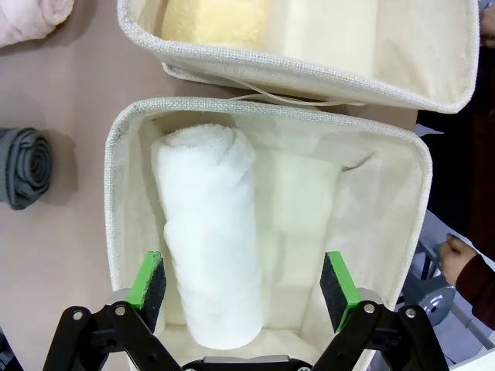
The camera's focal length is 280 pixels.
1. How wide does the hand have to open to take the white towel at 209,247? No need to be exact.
7 centimeters
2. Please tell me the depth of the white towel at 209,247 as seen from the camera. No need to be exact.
21 centimeters
